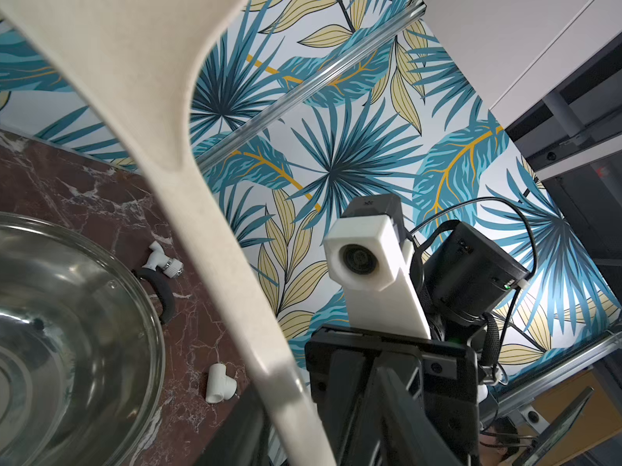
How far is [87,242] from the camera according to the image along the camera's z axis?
343 mm

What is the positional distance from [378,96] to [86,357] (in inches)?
33.41

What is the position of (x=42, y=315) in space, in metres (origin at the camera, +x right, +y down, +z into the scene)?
(-0.340, 0.098, 0.348)

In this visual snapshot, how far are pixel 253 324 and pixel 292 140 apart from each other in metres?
0.822

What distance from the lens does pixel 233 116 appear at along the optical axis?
79.0 centimetres

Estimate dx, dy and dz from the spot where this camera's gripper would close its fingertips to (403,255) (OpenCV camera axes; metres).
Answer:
(0.043, -0.039, 0.037)

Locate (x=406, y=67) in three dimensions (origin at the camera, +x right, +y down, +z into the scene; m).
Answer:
(0.288, -0.463, 0.764)

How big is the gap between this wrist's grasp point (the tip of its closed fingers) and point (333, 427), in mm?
37

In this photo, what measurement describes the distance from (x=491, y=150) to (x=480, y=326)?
2.283ft

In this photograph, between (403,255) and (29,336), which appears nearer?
(403,255)

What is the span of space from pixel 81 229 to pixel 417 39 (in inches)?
37.32

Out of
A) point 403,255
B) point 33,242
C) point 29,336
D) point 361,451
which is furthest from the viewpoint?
point 29,336

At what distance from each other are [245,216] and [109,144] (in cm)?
37.3

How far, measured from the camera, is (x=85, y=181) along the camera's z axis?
1.825 feet

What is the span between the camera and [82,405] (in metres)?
0.331

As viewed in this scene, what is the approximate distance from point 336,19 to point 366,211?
2.455 feet

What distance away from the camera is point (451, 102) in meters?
0.731

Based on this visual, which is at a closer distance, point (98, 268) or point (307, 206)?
point (98, 268)

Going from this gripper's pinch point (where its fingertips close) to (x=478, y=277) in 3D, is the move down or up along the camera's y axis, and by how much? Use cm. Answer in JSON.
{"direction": "up", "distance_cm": 2.0}

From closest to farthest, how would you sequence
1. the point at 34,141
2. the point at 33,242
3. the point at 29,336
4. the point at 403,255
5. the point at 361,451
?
the point at 361,451 → the point at 403,255 → the point at 33,242 → the point at 29,336 → the point at 34,141

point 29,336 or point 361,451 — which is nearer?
point 361,451

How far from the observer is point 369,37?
769mm

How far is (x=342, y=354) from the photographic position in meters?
0.148

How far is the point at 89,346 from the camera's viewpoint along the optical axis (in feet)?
1.190

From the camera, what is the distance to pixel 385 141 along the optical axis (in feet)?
2.523

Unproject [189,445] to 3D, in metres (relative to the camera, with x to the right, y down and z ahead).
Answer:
(-0.204, 0.337, 0.453)

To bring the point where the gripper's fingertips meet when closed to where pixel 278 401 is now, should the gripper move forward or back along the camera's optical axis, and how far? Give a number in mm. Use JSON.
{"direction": "back", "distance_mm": 22}
